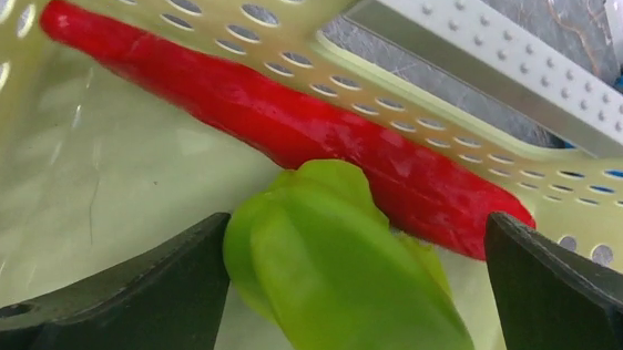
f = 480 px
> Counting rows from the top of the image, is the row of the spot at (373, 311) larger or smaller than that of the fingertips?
The row number is larger for the spot at (373, 311).
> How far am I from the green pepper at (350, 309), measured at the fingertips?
1.4 inches in a straight line.
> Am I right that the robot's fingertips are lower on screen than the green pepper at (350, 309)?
No.
